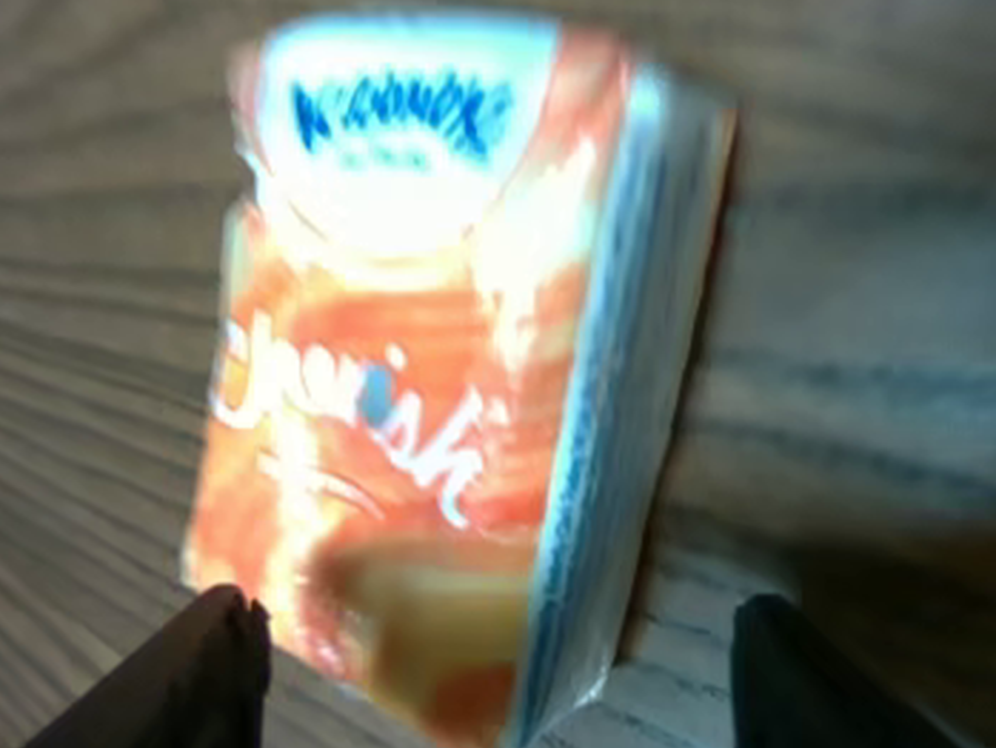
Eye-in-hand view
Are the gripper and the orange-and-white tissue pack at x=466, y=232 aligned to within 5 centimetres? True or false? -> true
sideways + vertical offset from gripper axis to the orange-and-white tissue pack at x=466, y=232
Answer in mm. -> left 5, then up 39
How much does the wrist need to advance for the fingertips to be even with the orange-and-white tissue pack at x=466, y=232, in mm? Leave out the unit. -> 15
